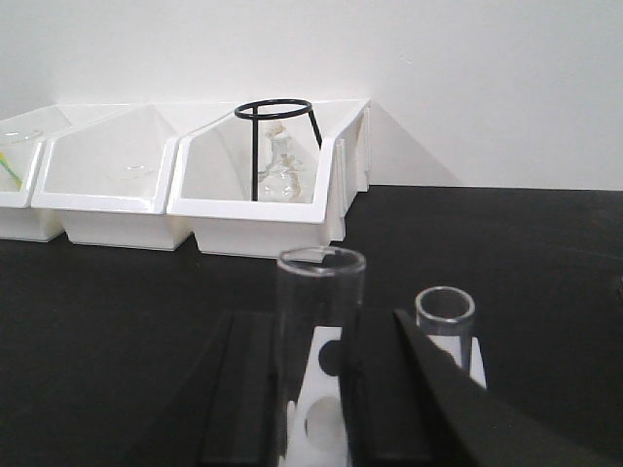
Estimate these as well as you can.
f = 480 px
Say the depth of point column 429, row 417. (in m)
From where the picture was taken, point column 429, row 417 is about 0.076 m away.
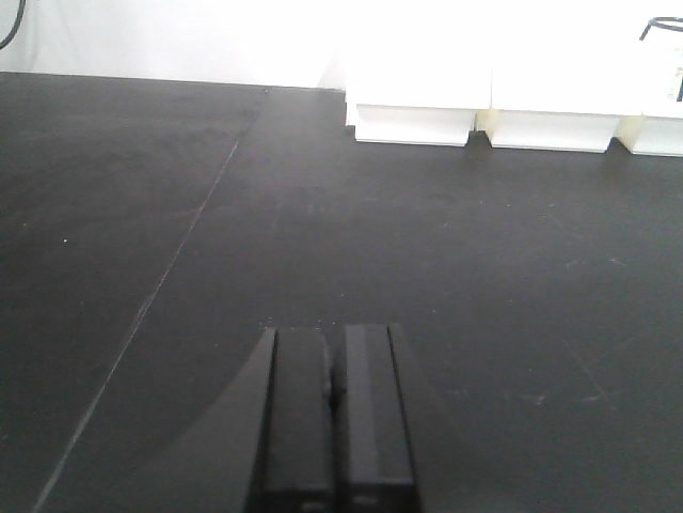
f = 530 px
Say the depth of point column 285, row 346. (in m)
From where the picture was taken, point column 285, row 346 is about 0.107 m away.
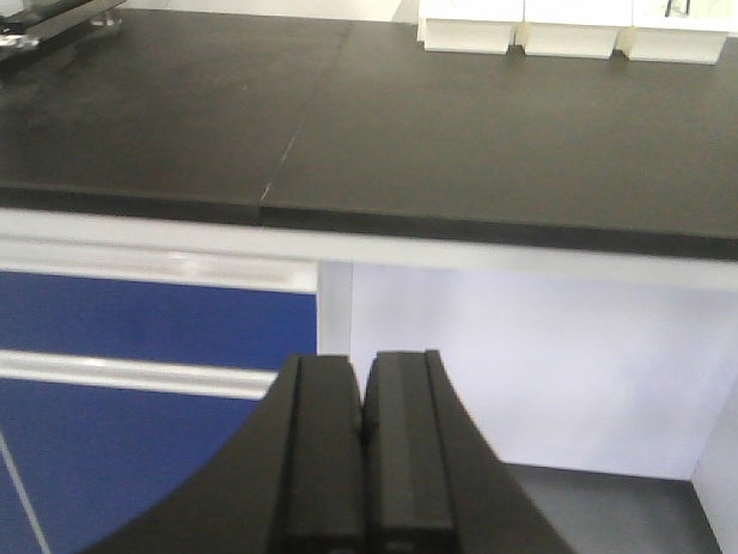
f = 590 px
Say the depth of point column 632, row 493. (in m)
From where the picture was taken, point column 632, row 493 is about 1.144 m away.
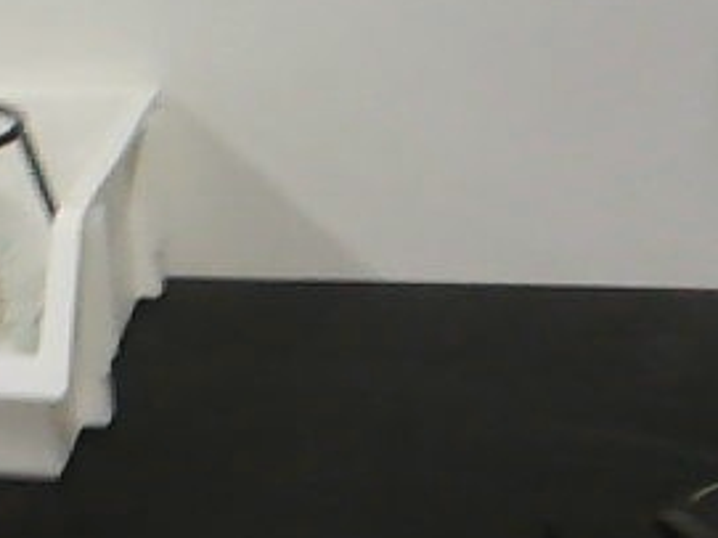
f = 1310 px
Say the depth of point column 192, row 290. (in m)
From where the picture was taken, point column 192, row 290 is about 0.707 m away.
